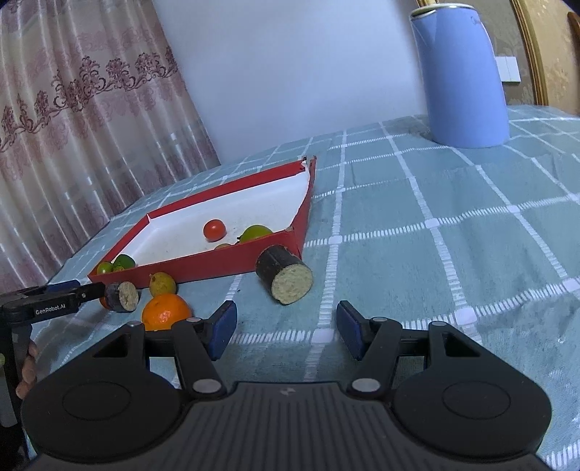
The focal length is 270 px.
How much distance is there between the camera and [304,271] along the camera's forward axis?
192 millimetres

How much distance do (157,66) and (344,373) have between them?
1.60m

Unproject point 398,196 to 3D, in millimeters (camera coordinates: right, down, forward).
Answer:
(119, -48, 271)

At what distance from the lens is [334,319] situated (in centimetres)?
17.1

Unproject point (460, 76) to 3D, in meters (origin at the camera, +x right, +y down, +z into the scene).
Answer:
(0.246, -0.232, 0.271)

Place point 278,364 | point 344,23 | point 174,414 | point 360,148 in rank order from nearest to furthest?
point 174,414 → point 278,364 → point 360,148 → point 344,23

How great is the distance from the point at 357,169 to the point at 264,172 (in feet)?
0.45

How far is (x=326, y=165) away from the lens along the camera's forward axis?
0.43m

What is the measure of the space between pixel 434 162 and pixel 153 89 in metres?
1.39

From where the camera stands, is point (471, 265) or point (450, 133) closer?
point (471, 265)

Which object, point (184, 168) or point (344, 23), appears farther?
point (184, 168)

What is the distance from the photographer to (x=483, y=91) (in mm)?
266

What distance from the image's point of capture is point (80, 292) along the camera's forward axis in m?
0.22

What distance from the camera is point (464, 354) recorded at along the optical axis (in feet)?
0.22

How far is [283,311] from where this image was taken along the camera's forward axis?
19.4 cm

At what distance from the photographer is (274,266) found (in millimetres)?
191

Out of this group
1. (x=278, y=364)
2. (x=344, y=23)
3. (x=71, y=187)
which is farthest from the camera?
(x=71, y=187)

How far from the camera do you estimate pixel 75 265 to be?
0.51 m

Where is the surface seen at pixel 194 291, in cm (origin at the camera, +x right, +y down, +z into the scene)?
(-9.0, 4.9, 25.2)

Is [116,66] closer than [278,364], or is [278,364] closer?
[278,364]

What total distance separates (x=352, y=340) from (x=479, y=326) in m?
0.08

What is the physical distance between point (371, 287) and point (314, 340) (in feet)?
0.18

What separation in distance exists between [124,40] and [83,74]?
33.9cm
